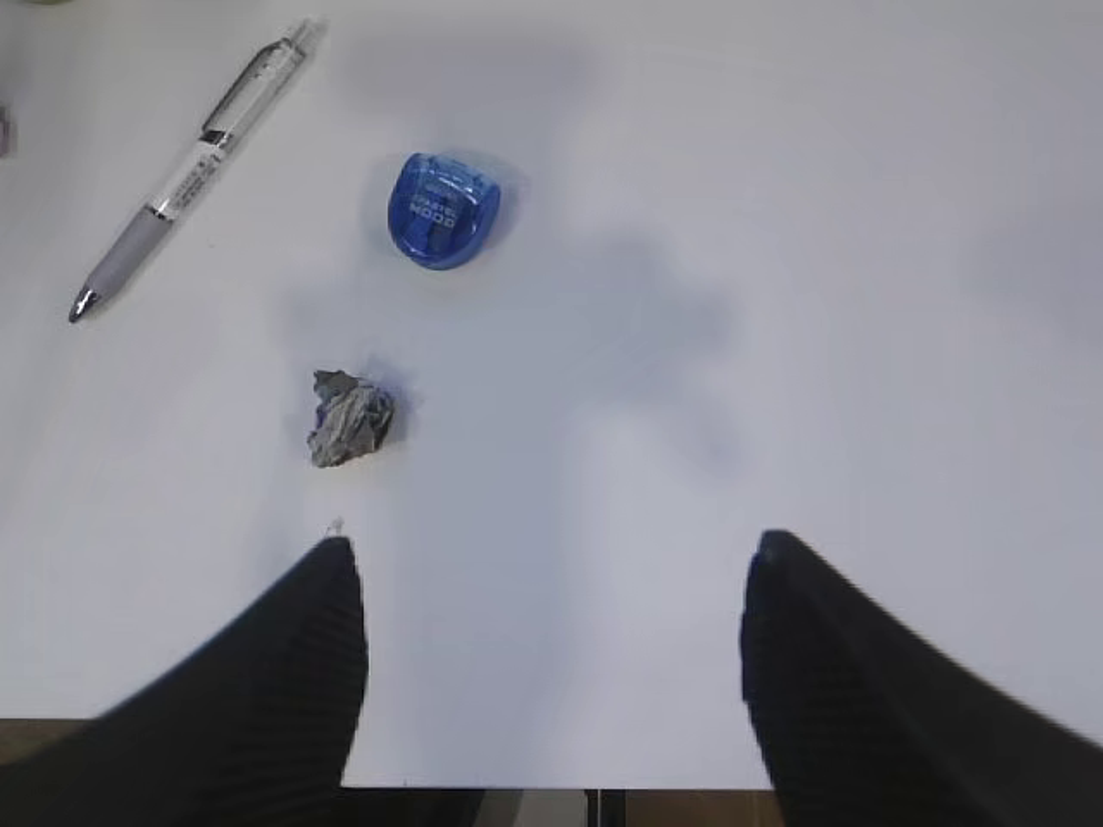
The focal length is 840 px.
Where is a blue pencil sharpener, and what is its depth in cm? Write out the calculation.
Position in the image: (442, 211)
Edge pixels: (419, 262), (461, 164)
Size in pixels = √((461 − 419)² + (262 − 164)²) = 107 px
Physical size ≈ 4.0 cm
Distance from the camera = focal length × physical size ÷ size in pixels = 840 × 4.0 ÷ 107 = 31.4 cm
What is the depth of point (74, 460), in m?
0.34
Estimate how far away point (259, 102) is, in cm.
32.9
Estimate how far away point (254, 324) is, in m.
0.33
